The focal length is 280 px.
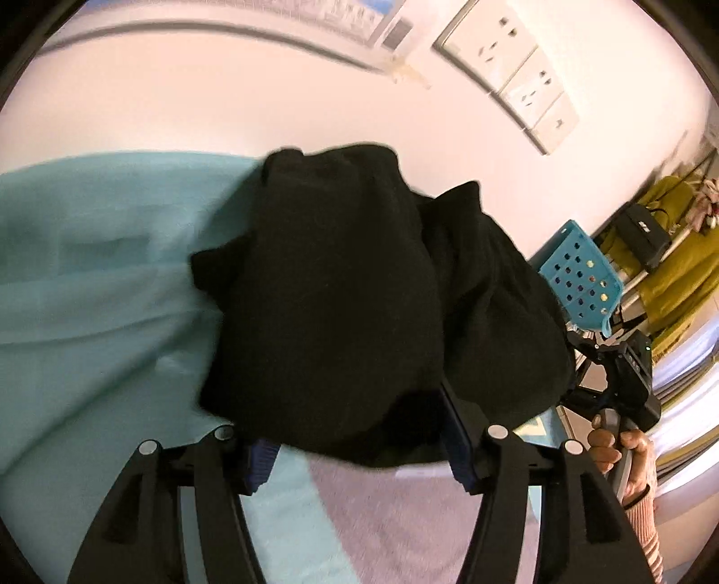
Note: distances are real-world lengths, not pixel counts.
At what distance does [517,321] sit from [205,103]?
0.936 feet

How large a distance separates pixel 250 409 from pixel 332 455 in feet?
0.11

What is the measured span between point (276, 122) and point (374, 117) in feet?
0.26

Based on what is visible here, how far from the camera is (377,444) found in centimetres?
9.6

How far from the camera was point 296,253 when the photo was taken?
10.6cm

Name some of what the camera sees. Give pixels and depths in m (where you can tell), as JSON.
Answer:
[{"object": "teal sheet", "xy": [90, 279]}, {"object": "black garment", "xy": [342, 288], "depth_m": 0.107}]

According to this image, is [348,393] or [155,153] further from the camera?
[155,153]

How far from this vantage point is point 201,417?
106 mm

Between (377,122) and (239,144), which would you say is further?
(377,122)

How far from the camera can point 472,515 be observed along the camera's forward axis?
13.7 cm

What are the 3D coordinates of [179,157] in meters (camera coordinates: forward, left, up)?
(0.141, 0.125, 0.105)

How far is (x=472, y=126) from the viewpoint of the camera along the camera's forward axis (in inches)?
8.45

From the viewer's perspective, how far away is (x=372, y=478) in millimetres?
129

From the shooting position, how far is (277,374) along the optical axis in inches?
3.31

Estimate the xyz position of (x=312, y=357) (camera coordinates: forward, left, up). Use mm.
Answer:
(90, 15, -17)

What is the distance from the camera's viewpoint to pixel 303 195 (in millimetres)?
125

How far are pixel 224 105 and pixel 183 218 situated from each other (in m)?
0.09

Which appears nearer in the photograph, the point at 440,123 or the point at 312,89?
the point at 312,89
